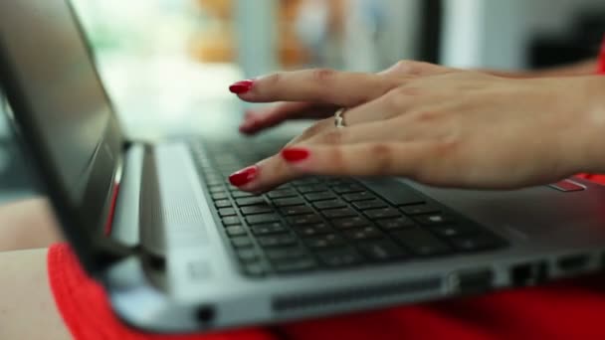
<question>Does the camera see the laptop keyboard located at (x=328, y=219) at a greater distance than the vent slot on laptop located at (x=354, y=294)? Return a boolean.</question>
<answer>True</answer>
<question>Find the depth of the surface at (x=494, y=172). [m] Digits only.</question>
<answer>0.367</answer>
<question>i need the depth for the keyboard key located at (x=421, y=242)
[m] Digits only.</question>
<answer>0.354</answer>
<question>Check: the surface at (x=489, y=91) nearer than 0.5 m to camera? Return a boolean.</question>
<answer>True</answer>
<question>camera to the surface at (x=427, y=251) distance pls
[m] Digits only.</question>
<answer>0.344</answer>
